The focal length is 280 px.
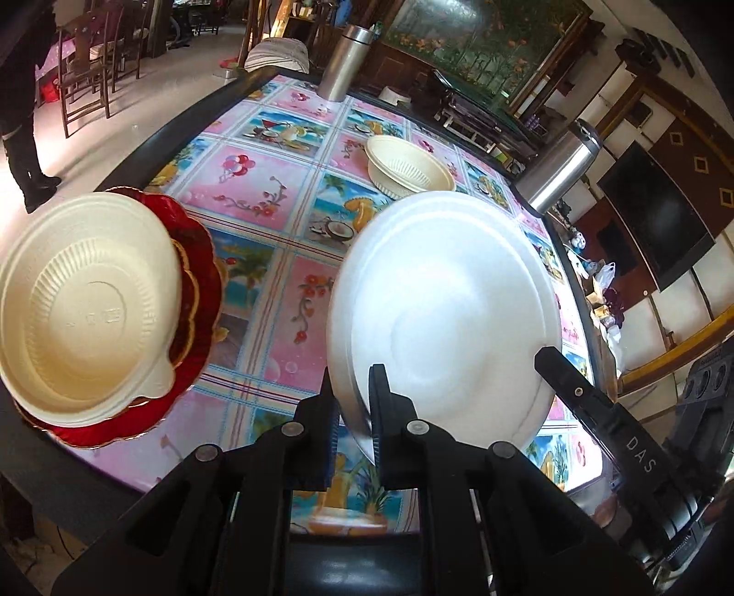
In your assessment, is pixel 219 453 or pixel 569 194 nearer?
pixel 219 453

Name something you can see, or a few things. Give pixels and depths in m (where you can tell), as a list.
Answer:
- cream bowl (83,303)
- tablecloth (285,193): 0.313 m

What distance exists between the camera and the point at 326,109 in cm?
47.6

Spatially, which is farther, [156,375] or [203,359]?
[203,359]

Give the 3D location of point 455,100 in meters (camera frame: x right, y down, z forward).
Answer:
(0.712, -1.380, 1.493)

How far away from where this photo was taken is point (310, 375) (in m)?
0.22

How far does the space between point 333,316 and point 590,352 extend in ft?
2.02

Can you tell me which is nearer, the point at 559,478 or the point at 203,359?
the point at 203,359

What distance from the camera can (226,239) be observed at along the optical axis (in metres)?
0.25

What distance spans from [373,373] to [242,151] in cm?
35.0

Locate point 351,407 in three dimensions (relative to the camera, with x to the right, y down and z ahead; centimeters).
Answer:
(0.0, 4.2, 10.7)

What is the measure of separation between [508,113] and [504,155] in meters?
1.60

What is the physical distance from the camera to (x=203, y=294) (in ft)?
0.61

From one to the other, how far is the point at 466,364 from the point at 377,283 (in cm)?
8.2

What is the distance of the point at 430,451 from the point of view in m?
0.07

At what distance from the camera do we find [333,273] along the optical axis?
0.919 feet

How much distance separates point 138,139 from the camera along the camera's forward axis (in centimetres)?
122.2

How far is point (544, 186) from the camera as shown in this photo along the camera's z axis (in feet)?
1.86
